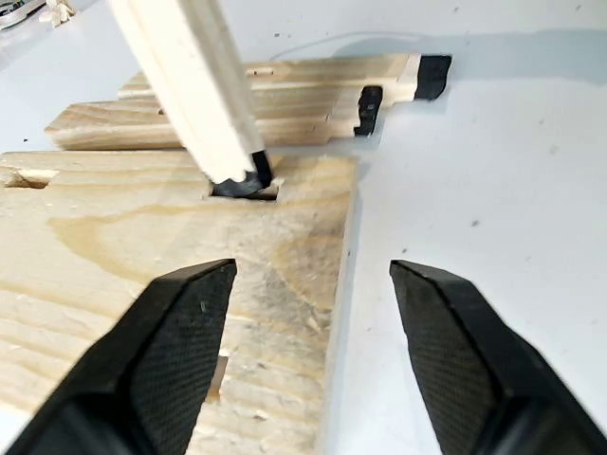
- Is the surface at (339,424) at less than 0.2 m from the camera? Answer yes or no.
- yes
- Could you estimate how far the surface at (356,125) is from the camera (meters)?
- 0.186 m
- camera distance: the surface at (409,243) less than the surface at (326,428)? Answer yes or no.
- no
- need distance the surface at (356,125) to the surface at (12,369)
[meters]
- 0.217 m
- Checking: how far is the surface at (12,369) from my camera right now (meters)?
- 0.122 m
